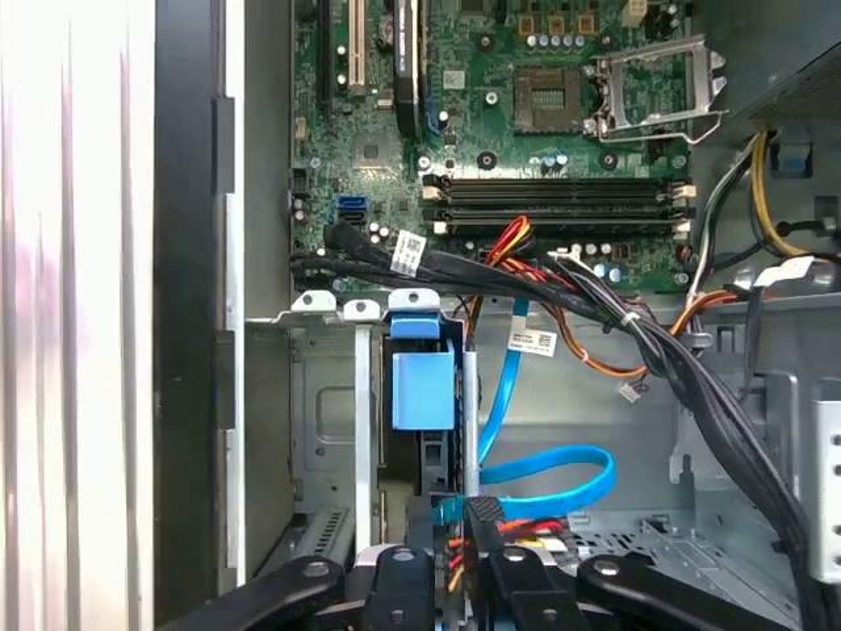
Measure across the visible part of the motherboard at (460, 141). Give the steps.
True size: about 24.1 cm
Edge pixels: (295, 138), (689, 146)
Apparent size = sqrt((689 - 295)^2 + (146 - 138)^2) = 394 px
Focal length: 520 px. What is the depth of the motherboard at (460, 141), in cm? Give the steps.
Distance = focal length * true size / apparent size = 520 * 24.1 / 394 = 31.8 cm
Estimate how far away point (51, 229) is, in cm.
34.0
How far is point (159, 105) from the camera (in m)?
0.16
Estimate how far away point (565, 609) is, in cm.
8.9
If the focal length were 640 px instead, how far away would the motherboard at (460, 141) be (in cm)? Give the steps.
Distance = focal length * true size / apparent size = 640 * 24.1 / 394 = 39.1 cm
